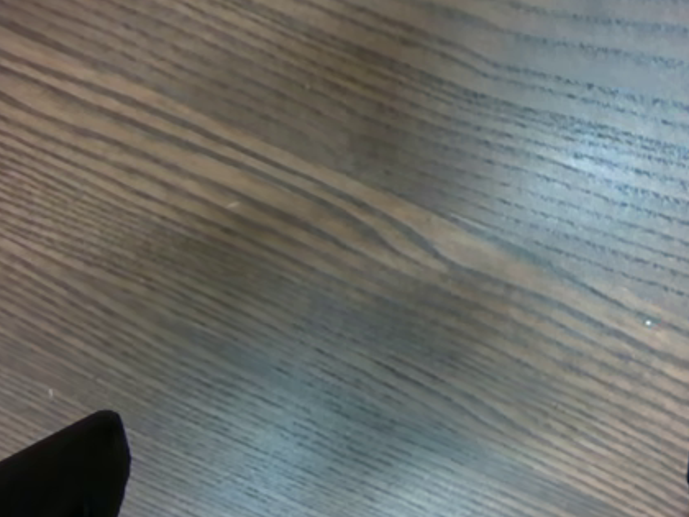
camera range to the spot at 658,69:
0.16 metres.
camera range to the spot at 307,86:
0.18 metres.
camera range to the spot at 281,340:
0.19 metres.
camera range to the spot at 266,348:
0.19 metres.
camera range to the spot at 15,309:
0.21 metres.
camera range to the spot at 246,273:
0.19 metres.
